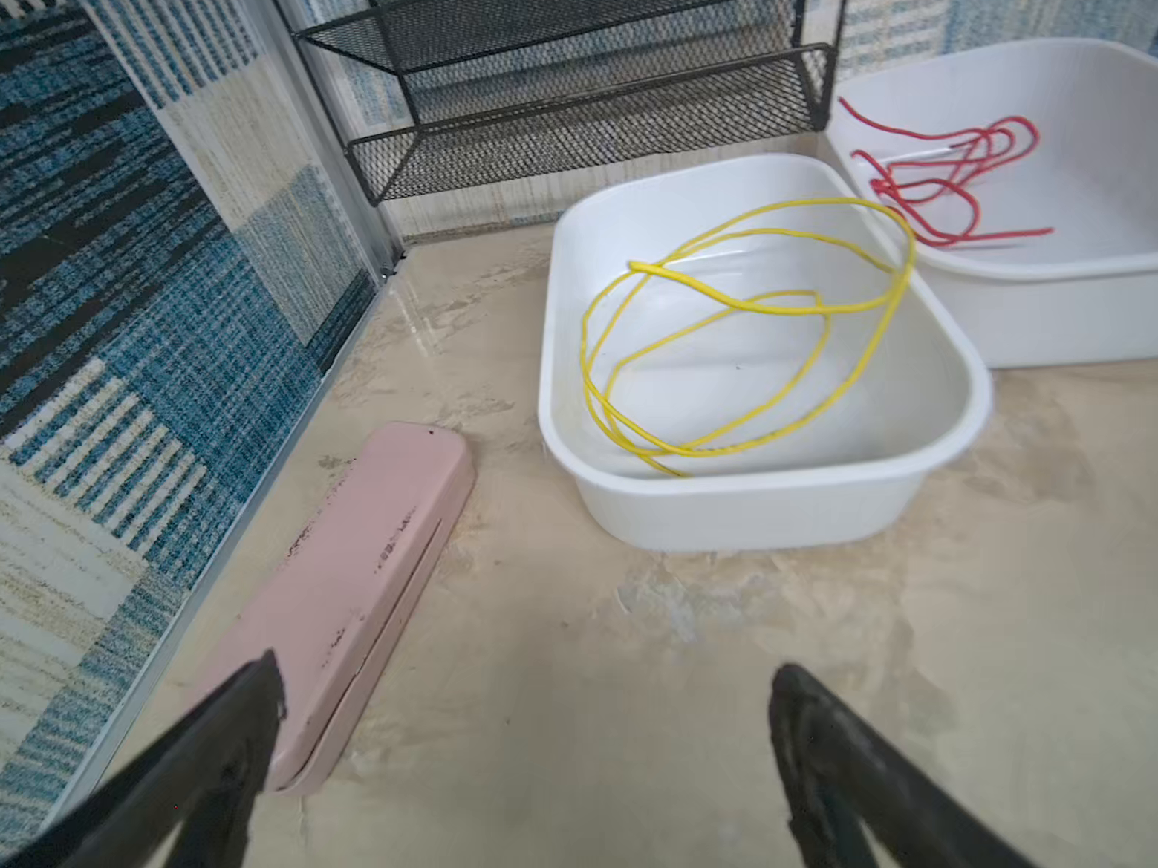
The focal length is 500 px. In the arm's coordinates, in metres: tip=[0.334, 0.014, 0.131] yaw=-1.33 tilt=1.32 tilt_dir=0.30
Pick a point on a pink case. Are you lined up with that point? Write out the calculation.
Pink case: at (363, 564)
Spot straight below the gripper: (601, 835)
Gap right in the picture ≈ -0.094 m
Gap up in the picture ≈ 0.093 m
Picture right, in the arm's axes = (cos(yaw), sin(yaw)) = (cos(-1.33), sin(-1.33)) = (0.238, -0.971)
Picture up, in the arm's axes = (-sin(yaw), cos(yaw)) = (0.971, 0.238)
Move = gap right · picture right + gap up · picture up = -0.094 · (0.238, -0.971) + 0.093 · (0.971, 0.238) = (0.068, 0.113) m
Target = tip + move = (0.334, 0.014) + (0.068, 0.113) = (0.402, 0.127) m
Distance to move = √(0.068² + 0.113²) = 0.132 m
Lined up (within 0.02 m)? 0.132 ≥ 0.02, so no
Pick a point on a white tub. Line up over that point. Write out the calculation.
White tub: at (749, 483)
Spot straight below the gripper: (601, 835)
Gap right in the picture ≈ 0.069 m
Gap up in the picture ≈ 0.072 m
Picture right, in the arm's axes = (cos(yaw), sin(yaw)) = (cos(-1.33), sin(-1.33)) = (0.238, -0.971)
Picture up, in the arm's axes = (-sin(yaw), cos(yaw)) = (0.971, 0.238)
Move = gap right · picture right + gap up · picture up = 0.069 · (0.238, -0.971) + 0.072 · (0.971, 0.238) = (0.086, -0.050) m
Target = tip + move = (0.334, 0.014) + (0.086, -0.050) = (0.420, -0.036) m
Distance to move = √(0.086² + (-0.050)²) = 0.099 m
Already lined up (within 0.02 m)? 0.099 ≥ 0.02, so no
